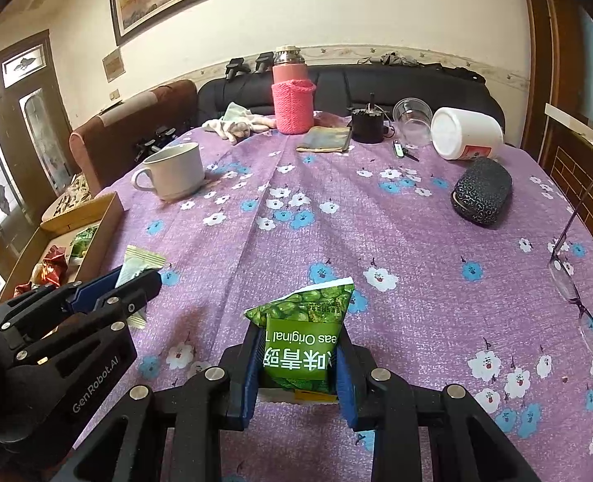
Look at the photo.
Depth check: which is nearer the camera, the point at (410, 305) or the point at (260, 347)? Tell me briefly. The point at (260, 347), it seems.
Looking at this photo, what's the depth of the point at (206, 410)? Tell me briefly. Its depth is about 5.7 centimeters.
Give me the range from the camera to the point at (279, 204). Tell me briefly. It's about 28.3 centimeters away.
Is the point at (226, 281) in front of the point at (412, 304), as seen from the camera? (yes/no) No
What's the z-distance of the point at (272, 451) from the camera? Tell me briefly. 10.8 centimeters from the camera.
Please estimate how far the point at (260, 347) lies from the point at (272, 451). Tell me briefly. roughly 7.6 centimeters
